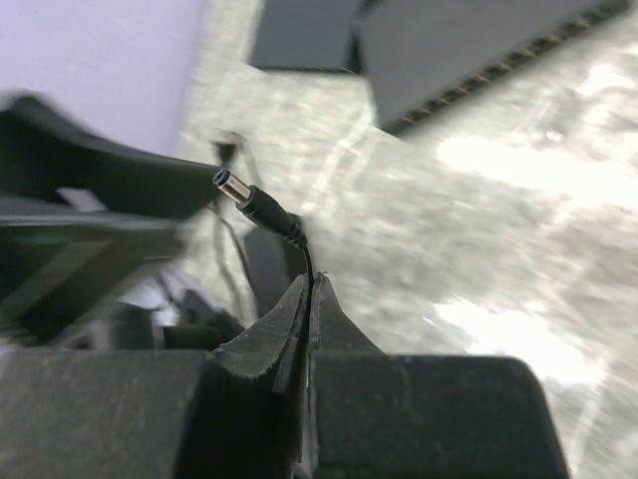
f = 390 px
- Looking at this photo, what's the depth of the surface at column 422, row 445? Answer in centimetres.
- 2.9 cm from the camera.
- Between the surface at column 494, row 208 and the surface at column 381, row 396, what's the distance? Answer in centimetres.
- roughly 24.9 cm
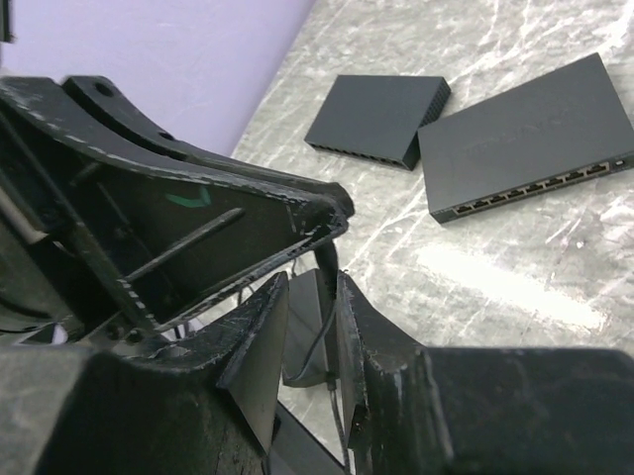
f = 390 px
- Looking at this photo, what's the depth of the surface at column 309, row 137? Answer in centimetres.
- 49.8 cm from the camera.
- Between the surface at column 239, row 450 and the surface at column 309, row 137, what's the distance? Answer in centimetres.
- roughly 45.5 cm
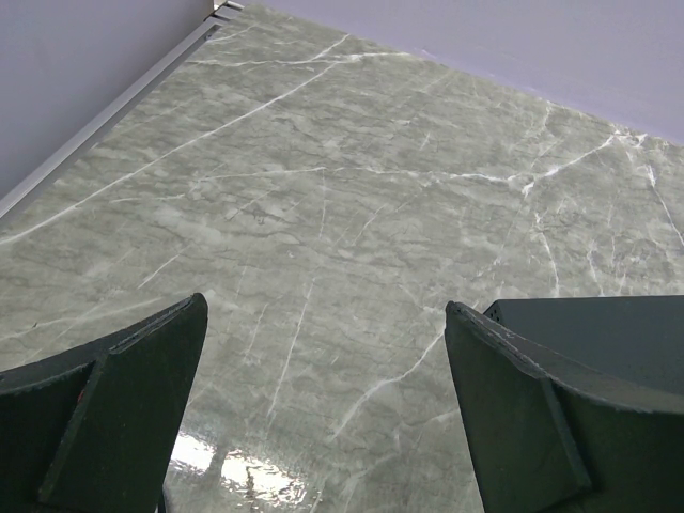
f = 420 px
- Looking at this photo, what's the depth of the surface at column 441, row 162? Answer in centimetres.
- 35.2 cm from the camera.
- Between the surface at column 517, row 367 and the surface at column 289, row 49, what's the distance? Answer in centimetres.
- roughly 40.8 cm
